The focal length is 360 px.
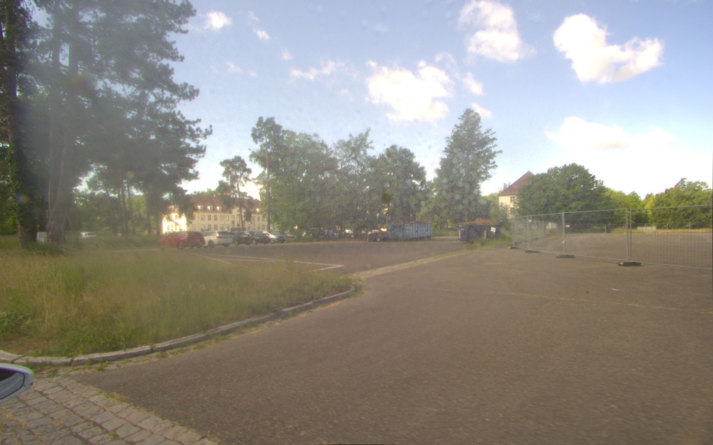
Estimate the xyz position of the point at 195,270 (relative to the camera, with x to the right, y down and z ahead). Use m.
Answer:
(-3.55, 0.86, 8.01)

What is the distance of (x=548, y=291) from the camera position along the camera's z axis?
842 cm

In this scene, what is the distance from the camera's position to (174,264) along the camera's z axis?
797cm

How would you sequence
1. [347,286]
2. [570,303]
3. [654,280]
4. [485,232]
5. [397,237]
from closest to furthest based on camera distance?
[570,303]
[347,286]
[654,280]
[485,232]
[397,237]

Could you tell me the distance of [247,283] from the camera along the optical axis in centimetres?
800

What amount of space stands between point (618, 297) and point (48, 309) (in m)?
10.8

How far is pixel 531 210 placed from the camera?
69349 mm

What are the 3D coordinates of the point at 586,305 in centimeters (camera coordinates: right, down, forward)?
(436, 139, 694)

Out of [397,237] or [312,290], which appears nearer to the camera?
[312,290]

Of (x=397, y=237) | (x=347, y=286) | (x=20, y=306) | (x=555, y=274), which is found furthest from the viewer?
(x=397, y=237)

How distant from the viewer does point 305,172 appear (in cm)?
3792

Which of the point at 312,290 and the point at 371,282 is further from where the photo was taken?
the point at 371,282

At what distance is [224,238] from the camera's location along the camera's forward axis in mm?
31565

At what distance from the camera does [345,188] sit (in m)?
33.5

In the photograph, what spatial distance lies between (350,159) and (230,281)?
91.1ft

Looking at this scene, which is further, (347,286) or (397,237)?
(397,237)

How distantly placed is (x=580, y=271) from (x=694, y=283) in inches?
119

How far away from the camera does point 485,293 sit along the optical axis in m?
8.38

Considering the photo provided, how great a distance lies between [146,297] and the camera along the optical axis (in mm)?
5851

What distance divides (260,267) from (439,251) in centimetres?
1480

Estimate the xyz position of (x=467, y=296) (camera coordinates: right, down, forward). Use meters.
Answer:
(2.41, 1.43, 7.97)

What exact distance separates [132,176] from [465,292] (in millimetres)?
22399

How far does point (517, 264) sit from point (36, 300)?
14.2 metres
